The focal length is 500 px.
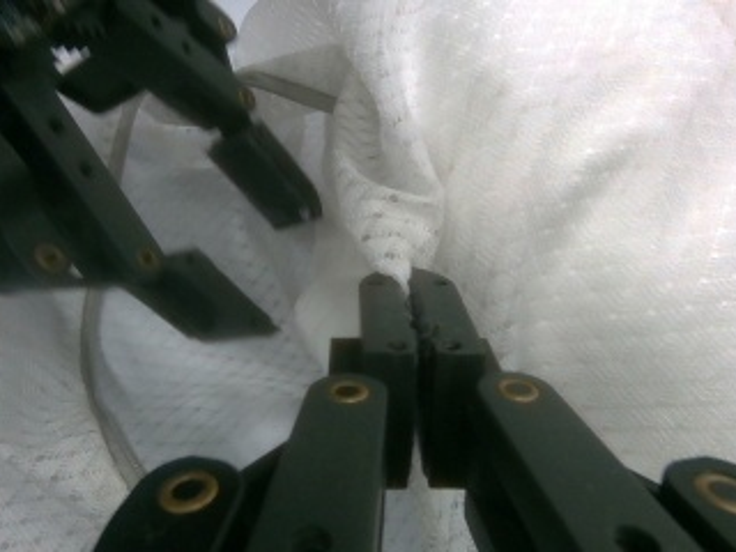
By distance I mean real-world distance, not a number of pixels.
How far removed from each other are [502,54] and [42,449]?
193 mm

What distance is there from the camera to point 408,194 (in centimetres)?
14.2

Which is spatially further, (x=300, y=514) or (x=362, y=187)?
(x=362, y=187)

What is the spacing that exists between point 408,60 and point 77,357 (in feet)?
0.511

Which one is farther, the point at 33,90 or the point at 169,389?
the point at 169,389

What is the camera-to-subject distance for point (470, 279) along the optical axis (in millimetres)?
157

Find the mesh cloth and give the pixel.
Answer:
(615, 173)

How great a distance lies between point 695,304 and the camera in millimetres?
140

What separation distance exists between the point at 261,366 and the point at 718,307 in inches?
5.83

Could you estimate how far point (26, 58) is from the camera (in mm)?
102

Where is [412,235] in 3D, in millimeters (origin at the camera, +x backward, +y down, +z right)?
(-135, -11, 12)

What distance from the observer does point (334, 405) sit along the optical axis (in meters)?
0.069

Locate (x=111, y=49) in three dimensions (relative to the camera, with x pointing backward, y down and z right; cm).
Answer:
(-14.7, -6.8, -7.7)

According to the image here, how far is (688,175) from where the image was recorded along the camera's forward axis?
15.1 centimetres

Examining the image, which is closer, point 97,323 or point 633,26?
point 633,26

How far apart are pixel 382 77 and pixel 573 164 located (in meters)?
0.062

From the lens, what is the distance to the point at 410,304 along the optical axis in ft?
0.348

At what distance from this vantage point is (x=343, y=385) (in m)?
0.074
